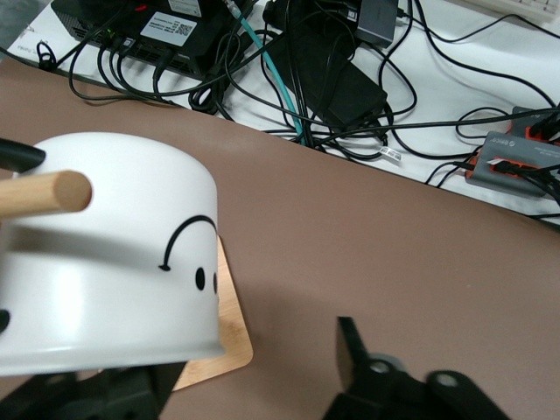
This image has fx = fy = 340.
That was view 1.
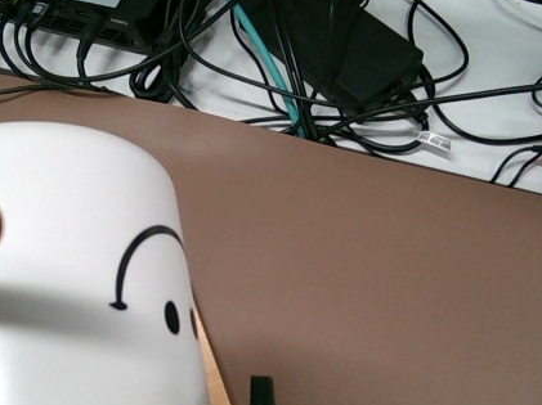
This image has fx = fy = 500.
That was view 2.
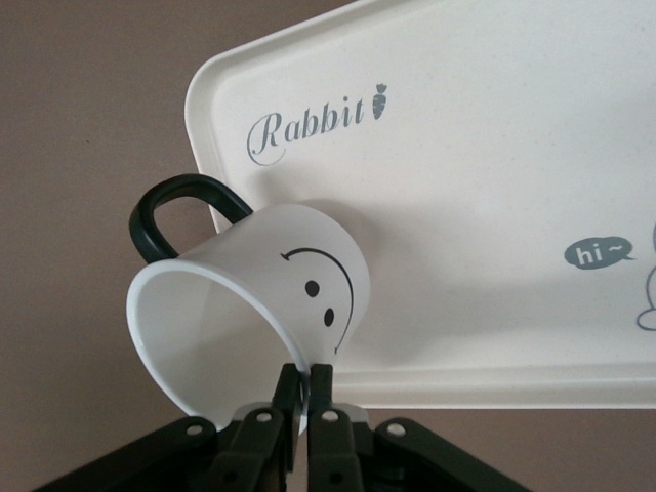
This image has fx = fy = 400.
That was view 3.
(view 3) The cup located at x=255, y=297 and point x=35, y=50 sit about 26.2 cm from each other.
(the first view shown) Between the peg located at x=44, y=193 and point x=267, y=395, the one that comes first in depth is the peg located at x=44, y=193.
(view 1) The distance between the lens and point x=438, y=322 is 37.8 cm.
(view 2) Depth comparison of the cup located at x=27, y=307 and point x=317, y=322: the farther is point x=317, y=322.
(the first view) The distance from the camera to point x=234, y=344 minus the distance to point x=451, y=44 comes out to -17.8 cm.
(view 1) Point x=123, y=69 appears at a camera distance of 54.0 cm.
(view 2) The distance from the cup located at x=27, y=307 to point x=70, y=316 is 0.9 cm.
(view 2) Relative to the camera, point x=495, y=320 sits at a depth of 38.7 cm.
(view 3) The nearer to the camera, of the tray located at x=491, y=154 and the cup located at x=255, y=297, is the cup.
